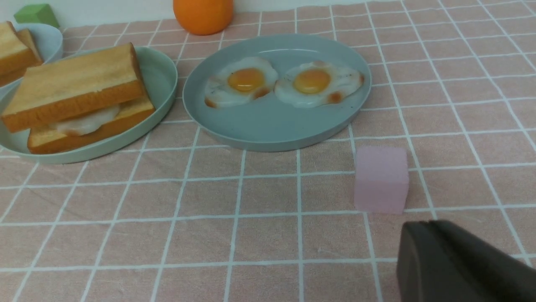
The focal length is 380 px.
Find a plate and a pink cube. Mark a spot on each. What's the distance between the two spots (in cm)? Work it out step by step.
Plate: at (161, 79), depth ≈ 42.2 cm
Pink cube: at (381, 178), depth ≈ 25.4 cm
Gap in the image plane ≈ 22.1 cm
Depth gap = 42.2 − 25.4 = 16.8 cm
Distance = √(gap in the image plane² + depth gap²) = √(22.1² + 16.8²) = 27.8 cm
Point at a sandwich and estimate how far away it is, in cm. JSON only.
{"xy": [75, 90], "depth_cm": 34.6}
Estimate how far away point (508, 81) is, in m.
0.369
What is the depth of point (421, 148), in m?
0.317
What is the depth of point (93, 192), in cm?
31.6
